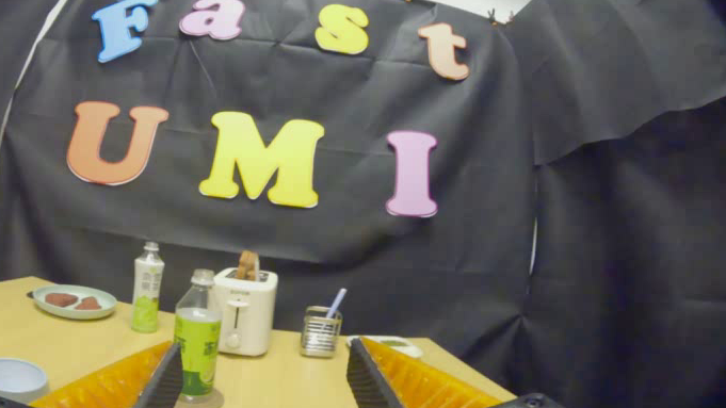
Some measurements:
Input: Could you tell me how far apart point x=410, y=100 and point x=375, y=173 really are, in cm?
Output: 30 cm
Input: How far off is point x=501, y=337 from whoever took this picture, in cm?
Output: 95 cm
Input: Compute the depth of point x=375, y=173 in camera coordinates. [cm]
Output: 98 cm
Input: Estimate the camera's range to point x=410, y=100. [cm]
Output: 103 cm
